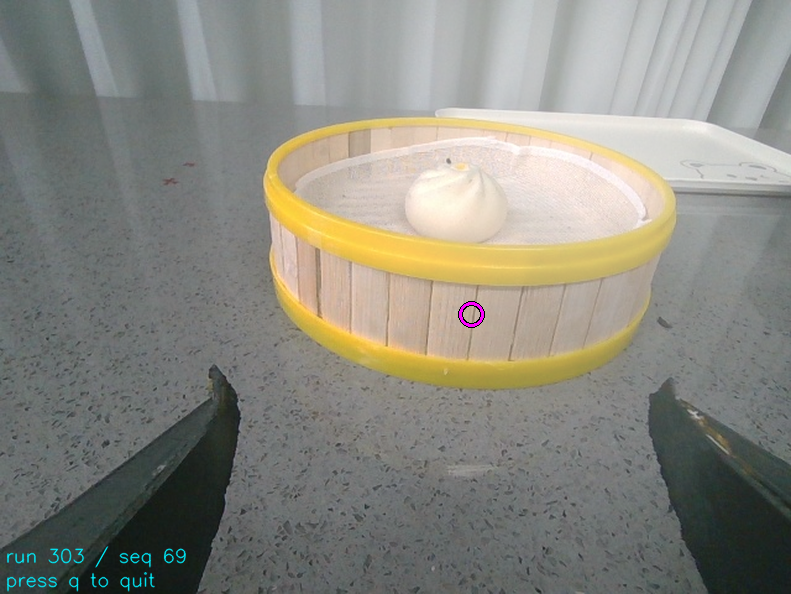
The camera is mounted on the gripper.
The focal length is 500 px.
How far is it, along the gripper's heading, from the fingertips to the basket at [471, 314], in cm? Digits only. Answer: 9.1
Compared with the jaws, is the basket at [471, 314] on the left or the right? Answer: right
